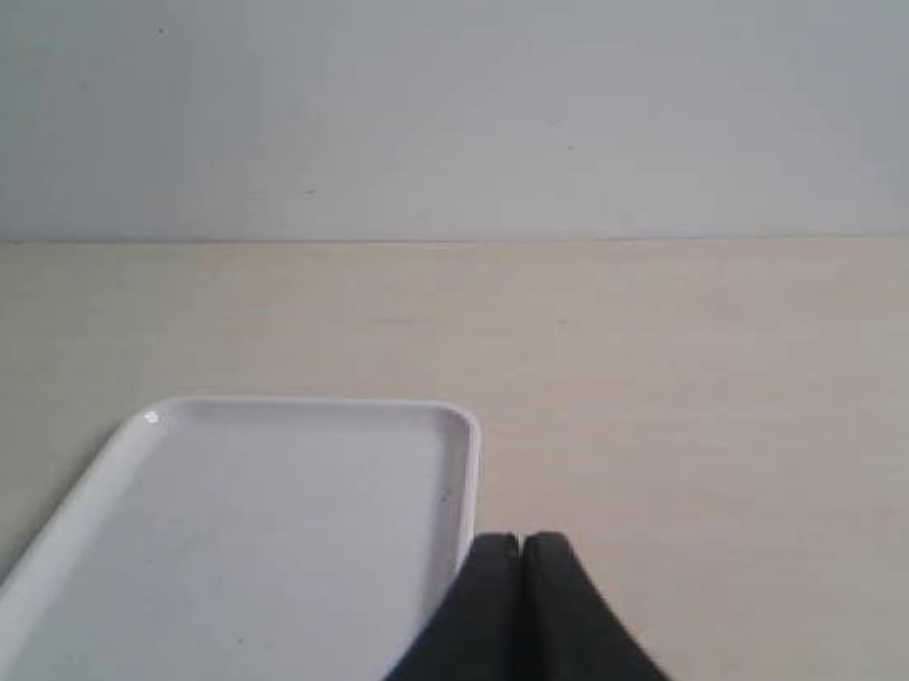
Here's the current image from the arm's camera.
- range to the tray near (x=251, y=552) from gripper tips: 29.2 cm.
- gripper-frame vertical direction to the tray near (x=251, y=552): Down.
